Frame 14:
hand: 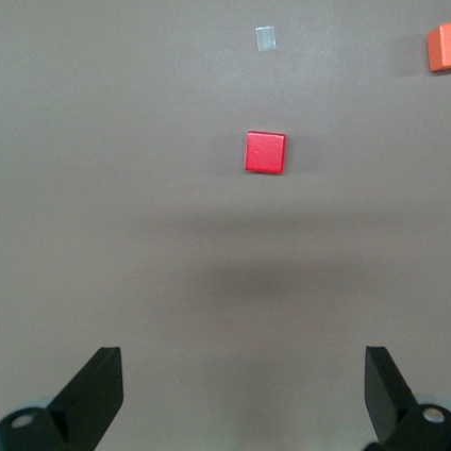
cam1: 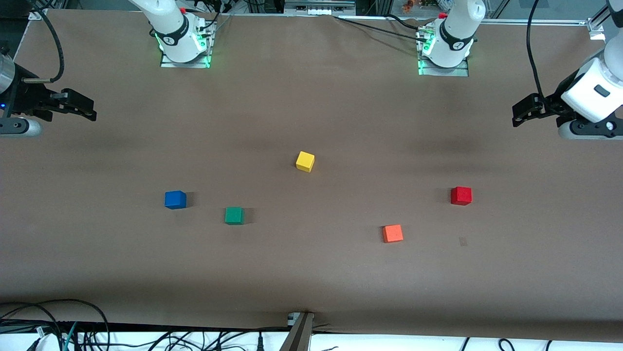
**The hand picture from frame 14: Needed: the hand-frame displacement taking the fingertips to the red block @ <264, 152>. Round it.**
Go 0 cm right, 9 cm up and 39 cm forward.

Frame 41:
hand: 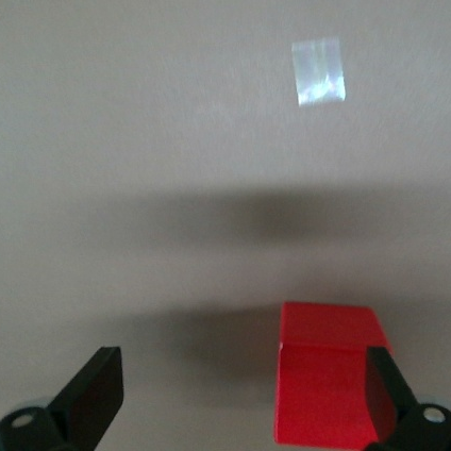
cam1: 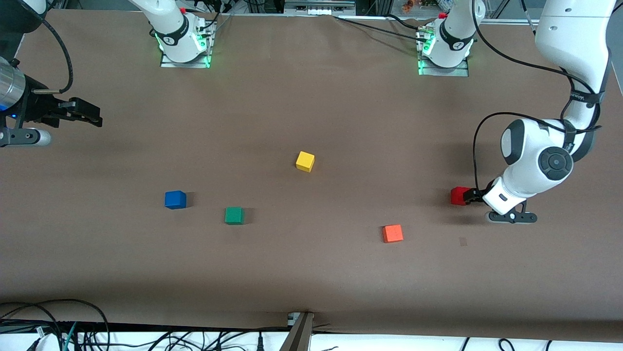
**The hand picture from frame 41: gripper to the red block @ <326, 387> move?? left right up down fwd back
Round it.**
Looks like 3 cm right, 2 cm down and 1 cm forward.

